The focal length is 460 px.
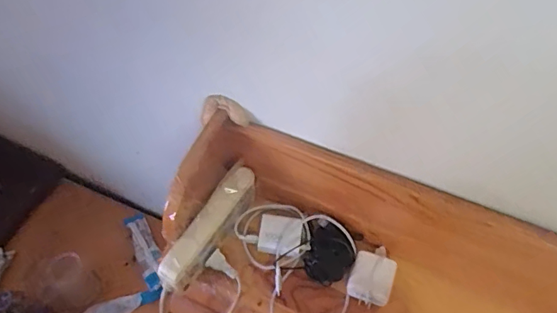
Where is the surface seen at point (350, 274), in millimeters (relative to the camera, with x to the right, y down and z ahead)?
(94, 154, 597)

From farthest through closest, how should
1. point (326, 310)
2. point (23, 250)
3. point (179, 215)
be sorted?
point (23, 250), point (326, 310), point (179, 215)

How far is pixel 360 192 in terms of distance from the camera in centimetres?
56.0

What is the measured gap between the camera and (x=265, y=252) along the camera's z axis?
0.621 m

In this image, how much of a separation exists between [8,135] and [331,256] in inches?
31.09

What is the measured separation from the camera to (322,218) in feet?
2.039

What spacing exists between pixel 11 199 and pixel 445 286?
971 millimetres

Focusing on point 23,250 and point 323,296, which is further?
point 23,250

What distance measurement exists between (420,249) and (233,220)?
25.2 cm

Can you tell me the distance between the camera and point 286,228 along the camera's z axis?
24.31 inches

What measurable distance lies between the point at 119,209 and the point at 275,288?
572 mm

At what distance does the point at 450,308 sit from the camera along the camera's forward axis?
59.7 cm

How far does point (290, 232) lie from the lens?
2.017ft

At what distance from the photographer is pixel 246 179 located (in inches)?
23.85

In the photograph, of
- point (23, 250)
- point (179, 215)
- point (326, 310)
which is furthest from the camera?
point (23, 250)

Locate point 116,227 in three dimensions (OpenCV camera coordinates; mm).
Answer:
(-355, 156, 1018)

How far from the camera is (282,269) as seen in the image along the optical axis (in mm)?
617

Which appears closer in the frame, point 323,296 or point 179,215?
point 179,215

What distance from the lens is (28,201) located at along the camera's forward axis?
1097 millimetres

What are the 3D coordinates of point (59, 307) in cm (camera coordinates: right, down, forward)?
(-43.9, 30.2, 93.4)

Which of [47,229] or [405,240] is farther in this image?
[47,229]

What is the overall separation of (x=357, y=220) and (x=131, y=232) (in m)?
0.590

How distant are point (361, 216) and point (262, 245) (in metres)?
0.137
